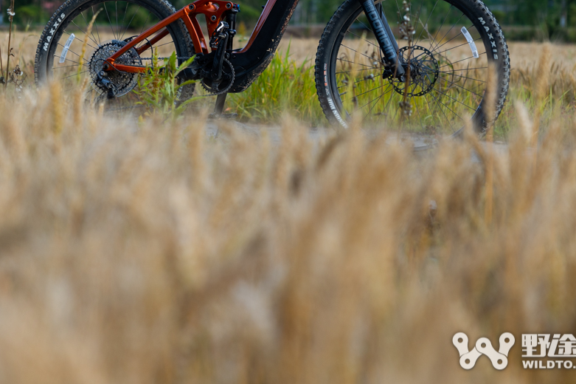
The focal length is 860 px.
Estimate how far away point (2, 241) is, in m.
1.400
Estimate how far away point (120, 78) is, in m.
3.817
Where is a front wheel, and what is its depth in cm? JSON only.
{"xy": [429, 54], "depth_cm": 332.4}
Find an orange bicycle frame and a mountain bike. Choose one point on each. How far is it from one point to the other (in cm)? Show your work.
Orange bicycle frame: at (226, 6), depth ≈ 364.4 cm
Mountain bike: at (356, 52), depth ≈ 372.5 cm
Difference in the image plane ≈ 60.5 cm
Depth difference = 372.5 - 364.4 = 8.1 cm
Total distance = √(difference in the image plane² + depth difference²) = √(60.5² + 8.1²) = 61.0 cm
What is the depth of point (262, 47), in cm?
358.4
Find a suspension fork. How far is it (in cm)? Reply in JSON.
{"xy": [369, 5], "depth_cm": 332.1}
